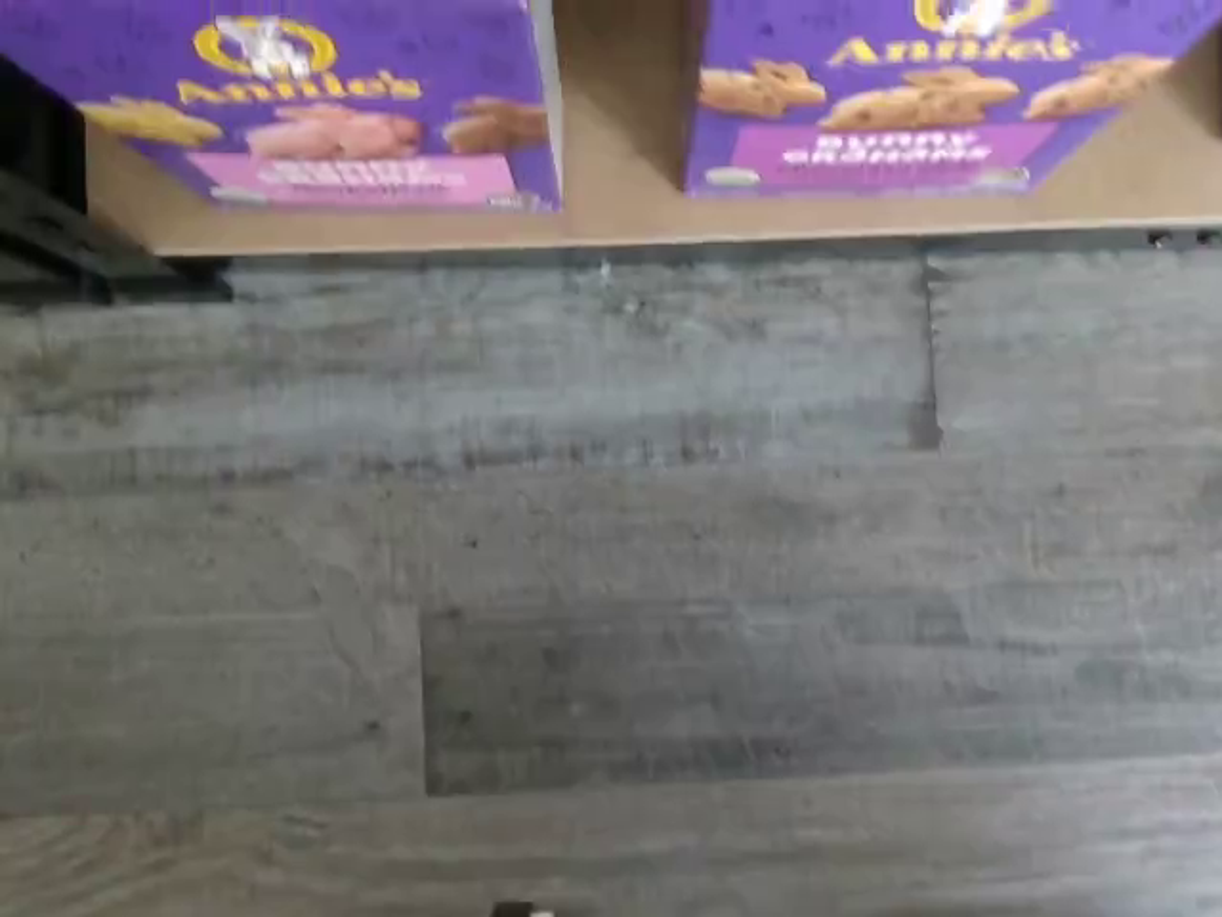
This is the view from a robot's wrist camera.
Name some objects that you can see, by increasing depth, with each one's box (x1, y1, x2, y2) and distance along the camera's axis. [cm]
1. purple cracker box: [0, 0, 561, 210]; 33.0 cm
2. purple cracker box: [685, 0, 1222, 197]; 35.2 cm
3. brown wooden shelf: [90, 0, 1222, 256]; 46.4 cm

